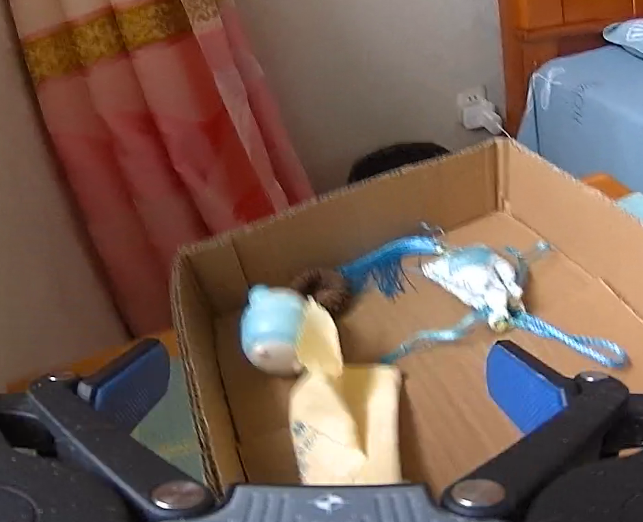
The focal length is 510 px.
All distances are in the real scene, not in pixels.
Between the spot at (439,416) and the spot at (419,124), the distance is 41.6 inches.
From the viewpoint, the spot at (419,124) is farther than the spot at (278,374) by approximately 36.1 inches.
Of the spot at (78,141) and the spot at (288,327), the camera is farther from the spot at (78,141).
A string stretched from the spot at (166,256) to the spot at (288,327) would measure 19.4 inches.
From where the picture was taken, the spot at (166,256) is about 28.1 inches away.
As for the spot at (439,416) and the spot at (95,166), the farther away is the spot at (95,166).
